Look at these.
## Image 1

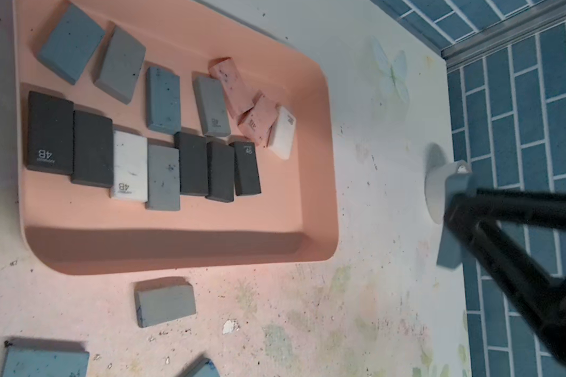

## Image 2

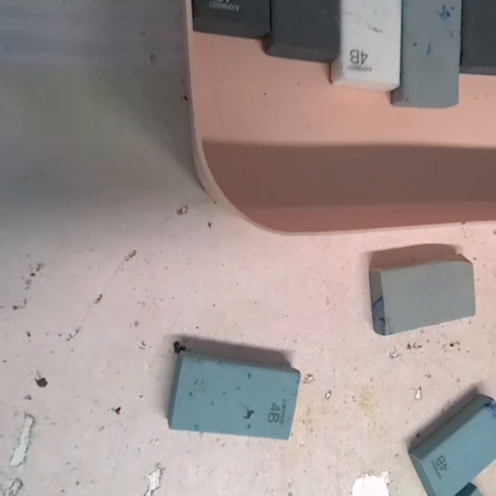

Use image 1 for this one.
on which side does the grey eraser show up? left
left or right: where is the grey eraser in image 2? right
